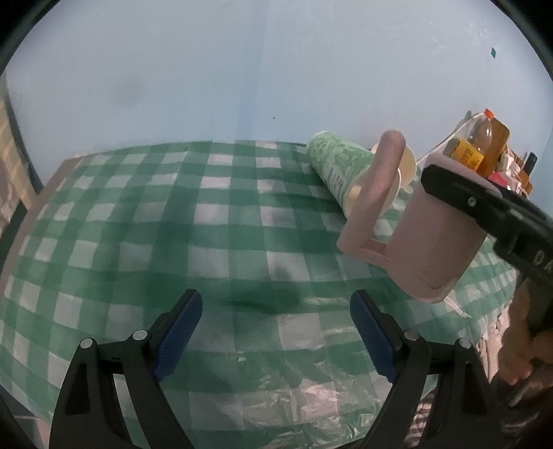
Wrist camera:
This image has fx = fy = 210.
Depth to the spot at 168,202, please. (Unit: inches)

Close to 8.2 in.

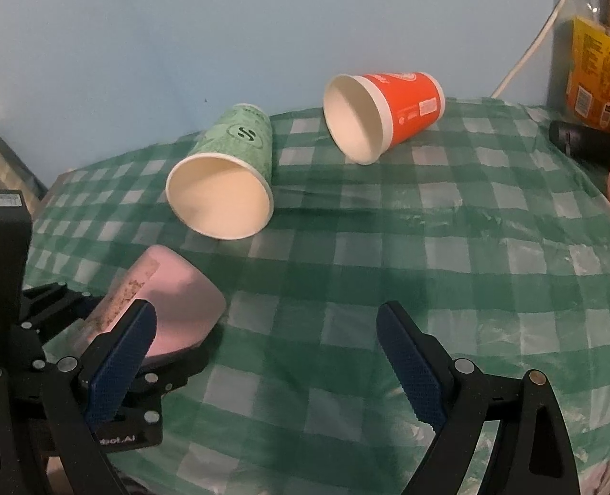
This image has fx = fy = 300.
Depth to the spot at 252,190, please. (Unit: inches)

Close to 10.1 in.

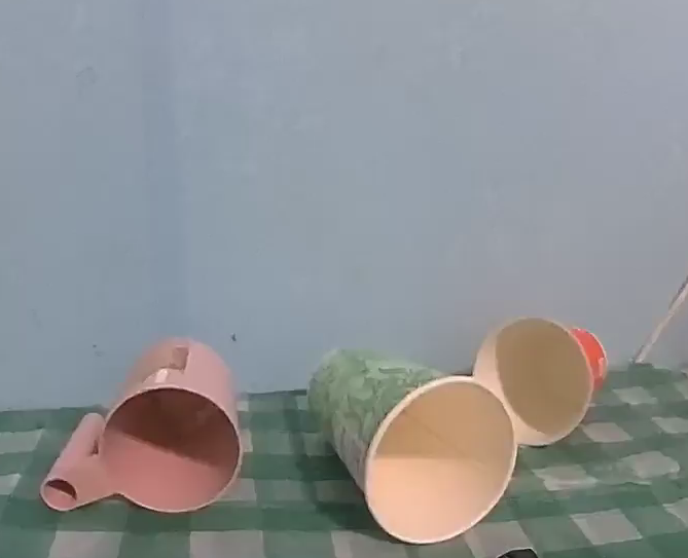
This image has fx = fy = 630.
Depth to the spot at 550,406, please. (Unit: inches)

Close to 16.3 in.

